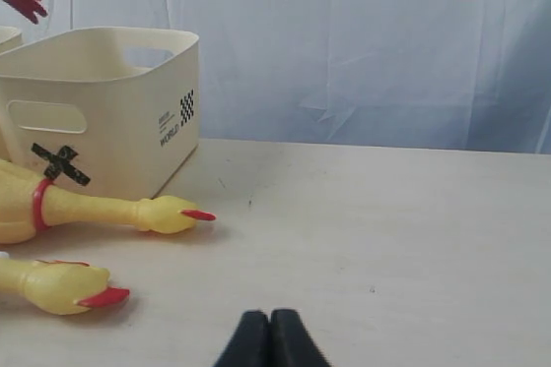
If we only count the gripper's forward direction, how far is the chicken at column 7, row 202 from the fingertips?
[A] 0.33 m [B] 0.53 m
=> [A]
If you want to line up with the chicken at column 7, row 202, is it a left or a right move?
[A] right [B] left
=> [B]
